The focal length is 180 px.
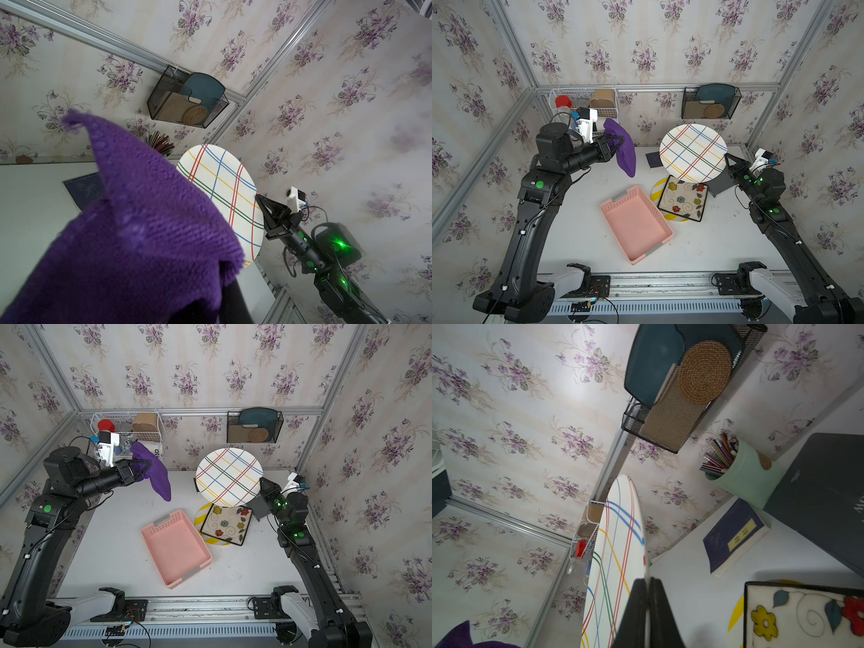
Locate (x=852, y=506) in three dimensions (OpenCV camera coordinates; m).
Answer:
(0.298, 0.028, 0.270)

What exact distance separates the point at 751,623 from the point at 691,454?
0.40 metres

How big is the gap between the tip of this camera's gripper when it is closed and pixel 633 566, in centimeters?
1.8

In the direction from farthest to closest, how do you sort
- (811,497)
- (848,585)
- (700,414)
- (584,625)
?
1. (700,414)
2. (811,497)
3. (848,585)
4. (584,625)

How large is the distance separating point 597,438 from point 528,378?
0.740 feet

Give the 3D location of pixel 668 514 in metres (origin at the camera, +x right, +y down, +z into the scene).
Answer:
(0.079, 0.108, 0.734)

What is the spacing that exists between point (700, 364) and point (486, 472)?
0.82m

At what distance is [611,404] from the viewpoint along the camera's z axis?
498mm

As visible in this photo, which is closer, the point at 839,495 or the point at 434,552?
the point at 839,495

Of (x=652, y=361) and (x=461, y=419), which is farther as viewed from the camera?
(x=461, y=419)

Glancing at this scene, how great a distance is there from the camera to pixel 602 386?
47.3 centimetres

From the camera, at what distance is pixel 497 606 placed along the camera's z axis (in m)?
0.67

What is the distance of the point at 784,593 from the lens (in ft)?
1.05

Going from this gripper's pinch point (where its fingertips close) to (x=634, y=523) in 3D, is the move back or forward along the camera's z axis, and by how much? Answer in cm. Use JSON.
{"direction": "forward", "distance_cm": 2.6}

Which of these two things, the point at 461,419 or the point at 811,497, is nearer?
the point at 811,497

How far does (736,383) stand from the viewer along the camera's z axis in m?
0.44

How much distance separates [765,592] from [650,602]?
38.1cm

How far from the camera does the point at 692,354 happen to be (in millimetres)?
330

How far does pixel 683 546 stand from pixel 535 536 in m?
0.70

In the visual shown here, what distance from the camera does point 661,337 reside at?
32.7 centimetres

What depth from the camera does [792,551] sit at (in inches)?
14.15

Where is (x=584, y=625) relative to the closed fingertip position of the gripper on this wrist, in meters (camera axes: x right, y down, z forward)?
(-0.060, 0.076, 0.079)

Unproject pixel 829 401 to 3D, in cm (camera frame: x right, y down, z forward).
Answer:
(42.2, -18.3, 43.1)

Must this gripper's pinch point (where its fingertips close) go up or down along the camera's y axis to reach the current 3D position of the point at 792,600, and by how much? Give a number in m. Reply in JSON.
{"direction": "down", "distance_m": 0.126}

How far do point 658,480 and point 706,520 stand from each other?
213mm

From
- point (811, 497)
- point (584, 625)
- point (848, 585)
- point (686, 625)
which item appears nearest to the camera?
point (584, 625)

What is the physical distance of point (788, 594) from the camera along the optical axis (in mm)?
314
